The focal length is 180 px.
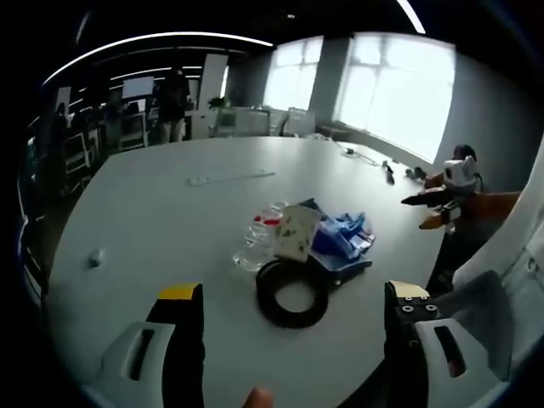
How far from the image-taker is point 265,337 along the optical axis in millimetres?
187

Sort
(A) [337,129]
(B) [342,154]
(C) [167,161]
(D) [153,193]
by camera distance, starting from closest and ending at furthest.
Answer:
(D) [153,193], (C) [167,161], (B) [342,154], (A) [337,129]

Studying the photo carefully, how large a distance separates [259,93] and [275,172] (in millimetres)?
4496

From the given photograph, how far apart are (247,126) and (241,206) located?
1.862m

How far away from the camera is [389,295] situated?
9.0 cm

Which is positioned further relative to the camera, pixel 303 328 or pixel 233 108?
pixel 233 108

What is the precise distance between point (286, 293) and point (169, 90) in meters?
2.756

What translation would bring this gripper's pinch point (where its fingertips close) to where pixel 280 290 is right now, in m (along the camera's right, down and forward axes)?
(-0.011, 0.071, 0.128)

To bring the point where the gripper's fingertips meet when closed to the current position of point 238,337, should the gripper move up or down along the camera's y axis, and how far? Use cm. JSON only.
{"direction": "down", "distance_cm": 10.9}

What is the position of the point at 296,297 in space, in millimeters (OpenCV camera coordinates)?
(9, 130, 247)

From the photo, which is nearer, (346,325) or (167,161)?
(346,325)

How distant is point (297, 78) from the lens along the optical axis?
3.003m

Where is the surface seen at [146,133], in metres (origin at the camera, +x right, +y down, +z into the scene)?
(-2.016, -1.065, 1.767)

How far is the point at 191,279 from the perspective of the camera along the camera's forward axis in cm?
23.2

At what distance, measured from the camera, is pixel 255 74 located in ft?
12.840

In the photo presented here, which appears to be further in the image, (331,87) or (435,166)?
(331,87)

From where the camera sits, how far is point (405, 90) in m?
1.592

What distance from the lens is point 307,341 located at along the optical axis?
18.9 cm

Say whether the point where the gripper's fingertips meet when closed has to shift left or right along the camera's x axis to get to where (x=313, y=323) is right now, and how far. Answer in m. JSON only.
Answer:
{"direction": "right", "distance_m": 0.035}

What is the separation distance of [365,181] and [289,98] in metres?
3.417

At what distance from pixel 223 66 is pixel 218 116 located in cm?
386.3

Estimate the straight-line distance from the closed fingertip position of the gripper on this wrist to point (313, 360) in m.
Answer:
0.147

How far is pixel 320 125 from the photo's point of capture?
2.374 metres

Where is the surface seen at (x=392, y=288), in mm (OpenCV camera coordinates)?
(64, 49, 92)

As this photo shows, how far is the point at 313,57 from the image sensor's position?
2.552 meters

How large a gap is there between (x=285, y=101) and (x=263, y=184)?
12.129 ft

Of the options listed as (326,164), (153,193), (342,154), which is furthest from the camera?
(342,154)
